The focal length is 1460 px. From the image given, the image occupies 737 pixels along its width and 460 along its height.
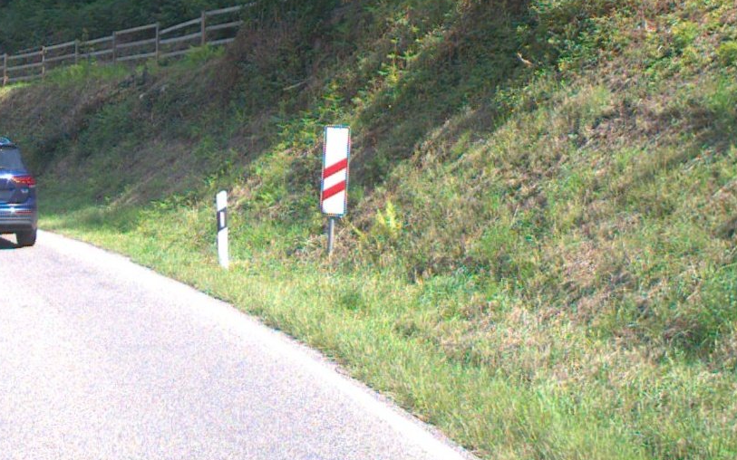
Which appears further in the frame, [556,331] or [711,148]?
[711,148]

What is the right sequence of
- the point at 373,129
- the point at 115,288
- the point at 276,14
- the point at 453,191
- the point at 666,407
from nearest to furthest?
the point at 666,407 < the point at 453,191 < the point at 115,288 < the point at 373,129 < the point at 276,14

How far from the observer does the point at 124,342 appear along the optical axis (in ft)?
39.0

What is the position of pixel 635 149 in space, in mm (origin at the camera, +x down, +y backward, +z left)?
(-601, -11735, -2062)

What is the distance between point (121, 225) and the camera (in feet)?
84.9

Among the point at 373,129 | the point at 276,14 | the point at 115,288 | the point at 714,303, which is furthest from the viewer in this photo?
the point at 276,14

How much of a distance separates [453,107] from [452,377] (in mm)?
9217

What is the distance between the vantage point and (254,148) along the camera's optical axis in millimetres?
25193

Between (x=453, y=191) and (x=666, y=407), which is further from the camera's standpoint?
(x=453, y=191)

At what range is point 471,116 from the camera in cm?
1705

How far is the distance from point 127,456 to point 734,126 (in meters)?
5.51

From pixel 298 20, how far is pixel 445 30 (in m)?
6.37

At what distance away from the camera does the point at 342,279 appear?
14.7m

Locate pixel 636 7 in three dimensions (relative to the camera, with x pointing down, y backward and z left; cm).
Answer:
(-216, -1523, -271)

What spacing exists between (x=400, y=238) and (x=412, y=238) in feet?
1.66

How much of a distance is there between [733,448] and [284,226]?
13.7m

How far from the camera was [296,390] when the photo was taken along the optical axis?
9741 millimetres

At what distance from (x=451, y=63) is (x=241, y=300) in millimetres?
5998

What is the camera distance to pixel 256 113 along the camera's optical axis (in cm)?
2672

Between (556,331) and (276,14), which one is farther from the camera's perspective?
(276,14)

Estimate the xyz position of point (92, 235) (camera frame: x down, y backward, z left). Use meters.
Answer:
(0.10, -24.11, 4.58)

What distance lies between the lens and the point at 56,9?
5132 centimetres

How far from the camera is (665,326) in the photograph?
8857 millimetres
